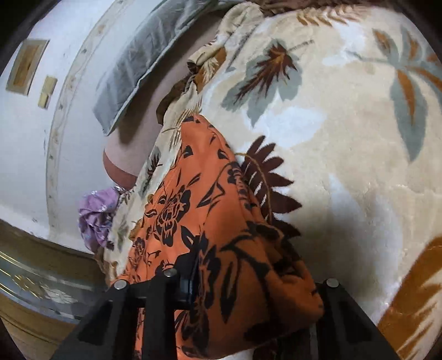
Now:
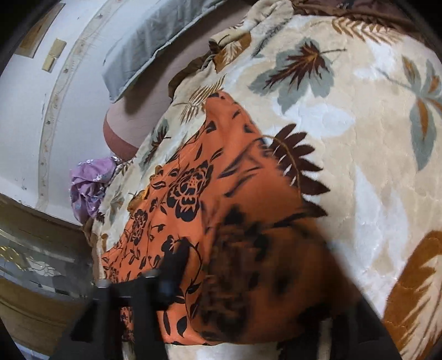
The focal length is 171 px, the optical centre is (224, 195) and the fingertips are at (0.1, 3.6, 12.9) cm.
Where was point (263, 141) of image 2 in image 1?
[235, 160]
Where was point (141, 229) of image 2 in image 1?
[140, 256]
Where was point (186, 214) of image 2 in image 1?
[168, 239]
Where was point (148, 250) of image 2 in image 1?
[148, 275]
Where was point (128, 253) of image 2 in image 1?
[131, 279]
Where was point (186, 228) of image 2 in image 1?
[170, 252]
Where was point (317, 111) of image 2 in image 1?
[285, 116]
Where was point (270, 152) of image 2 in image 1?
[238, 173]
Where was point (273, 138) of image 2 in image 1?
[244, 155]
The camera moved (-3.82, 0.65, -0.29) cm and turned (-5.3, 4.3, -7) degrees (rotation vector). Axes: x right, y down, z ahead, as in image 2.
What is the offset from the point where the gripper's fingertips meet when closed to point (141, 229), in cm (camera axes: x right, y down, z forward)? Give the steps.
Same point in image 1: (140, 256)
Lens distortion: too large to triangulate
Depth: about 26.9 cm
Right of the camera: about -14.5 cm
Down from the camera: about 5.9 cm
Offset = (right, down, depth) - fingertips = (-14.5, 5.9, 26.9) - (0.1, 3.6, 12.9) = (-14.6, 2.3, 14.0) cm
If I closed now, would that point be between the fingertips? no
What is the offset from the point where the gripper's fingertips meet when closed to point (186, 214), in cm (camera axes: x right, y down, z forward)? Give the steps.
Same point in image 1: (168, 239)
Lens distortion: small
Without the rotation = (168, 239) rotated by (5.3, -4.3, 7) degrees = (150, 216)
Shift in x = 150 - 186 = -36 px
Pixels from centre = 150 - 224 = -74 px
Depth = (focal length * move right - pixels from centre * move ahead) / shift = (171 * (-3.82) - (-74) * (-0.29)) / (-36) = (-653.22 - 21.46) / (-36) = -674.68 / (-36) = 18.7 cm
Right of the camera = (x - centre x) * depth / focal length = (186 - 224) * 18.7 / 171 = -4.2 cm
Down from the camera = (y - centre y) * depth / focal length = (214 - 195) * 18.7 / 171 = 2.1 cm
Offset = (right, down, depth) - fingertips = (-4.2, 2.1, 18.7) - (0.1, 3.6, 12.9) = (-4.3, -1.5, 5.8) cm
If I closed now, would that point be between the fingertips? no
